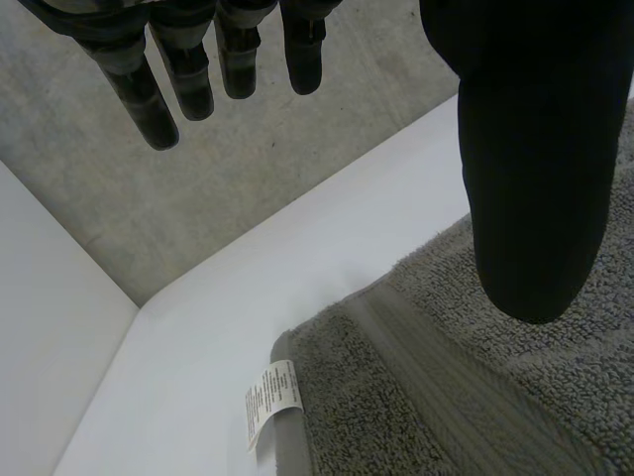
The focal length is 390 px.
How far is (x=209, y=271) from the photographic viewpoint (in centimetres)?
61.8

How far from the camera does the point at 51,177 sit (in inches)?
23.89

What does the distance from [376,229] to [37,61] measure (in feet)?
1.80

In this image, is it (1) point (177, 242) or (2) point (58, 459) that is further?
(1) point (177, 242)

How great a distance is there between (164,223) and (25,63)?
0.30 metres

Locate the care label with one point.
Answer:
[270,397]

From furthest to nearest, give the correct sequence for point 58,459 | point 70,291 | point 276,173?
point 276,173, point 70,291, point 58,459

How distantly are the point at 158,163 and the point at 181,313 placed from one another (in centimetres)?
25.7

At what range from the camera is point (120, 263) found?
0.67 m

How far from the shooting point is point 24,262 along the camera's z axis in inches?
19.59

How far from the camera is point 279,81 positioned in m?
0.63

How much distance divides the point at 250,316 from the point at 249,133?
34.6 cm

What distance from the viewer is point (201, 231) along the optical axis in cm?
67.4

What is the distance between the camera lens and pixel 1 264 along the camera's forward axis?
0.46 meters

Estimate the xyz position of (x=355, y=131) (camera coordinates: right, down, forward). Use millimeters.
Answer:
(64, -190, 672)

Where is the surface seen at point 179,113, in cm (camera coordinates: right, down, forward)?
(-21.7, -20.1, 60.9)

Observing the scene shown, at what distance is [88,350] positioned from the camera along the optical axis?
19.70 inches

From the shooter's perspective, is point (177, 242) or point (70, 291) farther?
point (177, 242)
